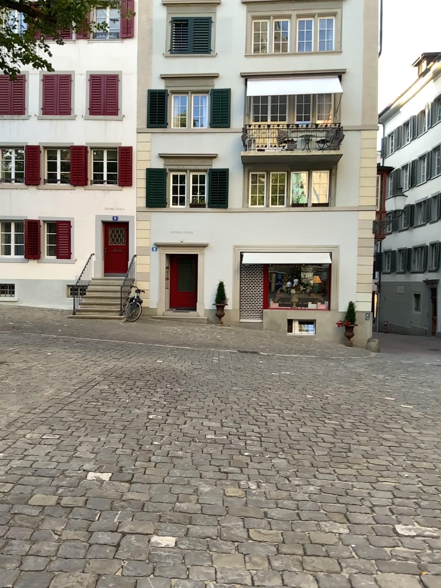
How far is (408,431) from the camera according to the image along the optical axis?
473 cm

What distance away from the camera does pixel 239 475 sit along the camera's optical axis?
336 centimetres

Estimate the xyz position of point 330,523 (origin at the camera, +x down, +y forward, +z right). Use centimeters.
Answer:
(133, 275, 62)

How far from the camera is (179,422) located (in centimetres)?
450

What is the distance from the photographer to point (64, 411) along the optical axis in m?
4.50

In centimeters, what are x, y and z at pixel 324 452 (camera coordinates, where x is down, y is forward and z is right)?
(134, 398, 85)

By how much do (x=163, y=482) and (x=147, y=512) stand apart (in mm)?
420

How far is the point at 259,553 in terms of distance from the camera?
2.37 m

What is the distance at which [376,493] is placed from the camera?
3209 millimetres

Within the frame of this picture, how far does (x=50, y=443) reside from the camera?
3.72 meters

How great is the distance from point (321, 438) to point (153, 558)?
2.39m

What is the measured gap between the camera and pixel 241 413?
4.96 meters

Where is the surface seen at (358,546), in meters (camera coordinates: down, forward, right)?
(1.34, 2.53, 0.72)

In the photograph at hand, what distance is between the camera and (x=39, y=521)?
2.59m
